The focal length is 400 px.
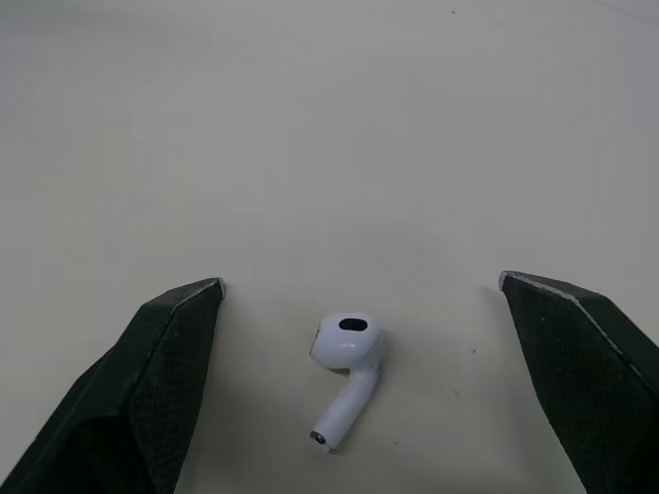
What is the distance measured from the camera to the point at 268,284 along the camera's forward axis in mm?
104

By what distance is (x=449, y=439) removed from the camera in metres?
0.089

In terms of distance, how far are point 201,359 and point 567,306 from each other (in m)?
0.071

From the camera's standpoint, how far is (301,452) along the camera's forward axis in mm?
86

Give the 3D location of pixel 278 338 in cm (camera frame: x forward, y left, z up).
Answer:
(9.8, 1.3, -2.2)

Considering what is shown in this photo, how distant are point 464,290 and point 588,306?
3.6 centimetres

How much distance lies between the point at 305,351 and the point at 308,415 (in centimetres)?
1.4

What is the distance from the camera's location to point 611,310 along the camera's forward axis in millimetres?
70

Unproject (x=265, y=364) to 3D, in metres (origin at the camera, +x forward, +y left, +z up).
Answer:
(0.094, 0.016, -0.027)

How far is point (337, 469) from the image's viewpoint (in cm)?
8.5

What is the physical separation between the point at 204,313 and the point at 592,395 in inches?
2.88

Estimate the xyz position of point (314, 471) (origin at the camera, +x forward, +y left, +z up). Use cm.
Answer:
(8.4, 0.4, -4.7)

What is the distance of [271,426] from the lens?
8.8 centimetres

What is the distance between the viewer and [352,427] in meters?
0.089

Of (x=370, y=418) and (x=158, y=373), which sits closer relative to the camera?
(x=158, y=373)

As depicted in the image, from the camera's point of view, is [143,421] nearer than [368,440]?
Yes

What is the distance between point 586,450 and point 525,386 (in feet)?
0.089

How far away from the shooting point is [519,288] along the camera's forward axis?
3.59 inches

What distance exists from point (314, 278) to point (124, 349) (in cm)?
5.1

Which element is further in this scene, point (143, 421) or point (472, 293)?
point (472, 293)

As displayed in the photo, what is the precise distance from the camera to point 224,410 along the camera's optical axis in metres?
0.089
